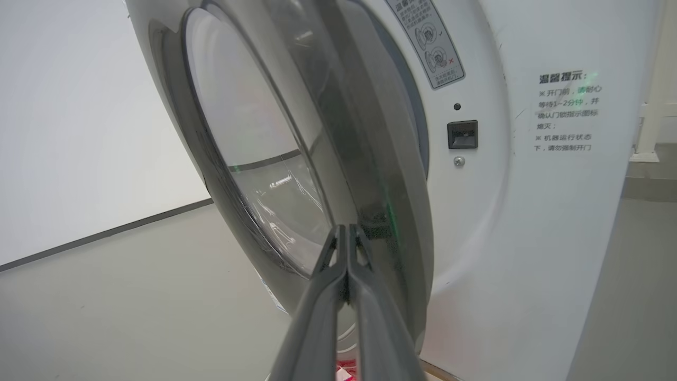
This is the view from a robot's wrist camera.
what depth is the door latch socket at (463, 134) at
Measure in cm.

19.4 centimeters

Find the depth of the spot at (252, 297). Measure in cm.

78.2 centimeters

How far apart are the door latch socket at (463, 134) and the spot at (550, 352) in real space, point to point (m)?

0.202 meters

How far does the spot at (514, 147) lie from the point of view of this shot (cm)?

16.8 centimeters

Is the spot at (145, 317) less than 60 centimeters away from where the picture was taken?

no

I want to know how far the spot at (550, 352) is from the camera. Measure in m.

0.213 meters

